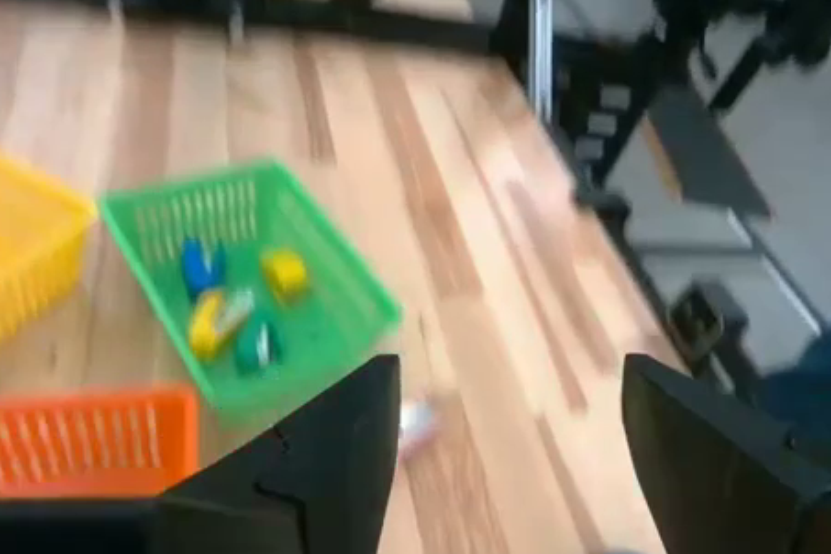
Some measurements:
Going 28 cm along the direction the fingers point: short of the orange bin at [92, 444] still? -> no
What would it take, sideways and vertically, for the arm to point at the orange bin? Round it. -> left: 18 cm; down: 11 cm
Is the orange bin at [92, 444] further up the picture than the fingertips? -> no
